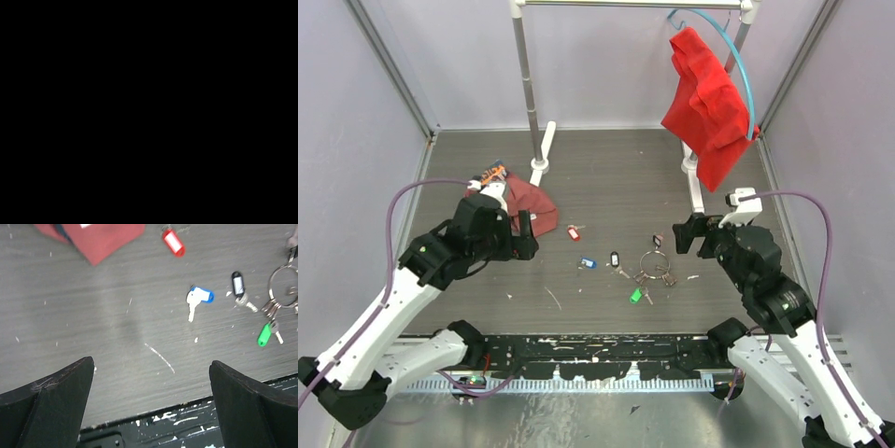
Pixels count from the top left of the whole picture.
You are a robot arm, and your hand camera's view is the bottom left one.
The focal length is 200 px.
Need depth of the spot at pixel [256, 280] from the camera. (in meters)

0.389 meters

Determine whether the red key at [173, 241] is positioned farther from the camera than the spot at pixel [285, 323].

No

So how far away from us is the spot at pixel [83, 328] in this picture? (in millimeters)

332 millimeters

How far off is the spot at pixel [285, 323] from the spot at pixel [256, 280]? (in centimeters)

11.4 centimeters

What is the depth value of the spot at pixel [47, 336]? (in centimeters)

32.2 centimeters

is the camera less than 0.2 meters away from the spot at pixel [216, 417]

No

